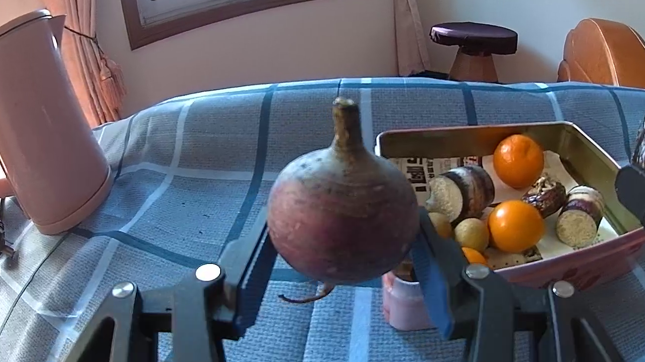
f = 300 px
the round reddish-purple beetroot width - 47 millimetres
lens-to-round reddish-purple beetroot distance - 83 millimetres
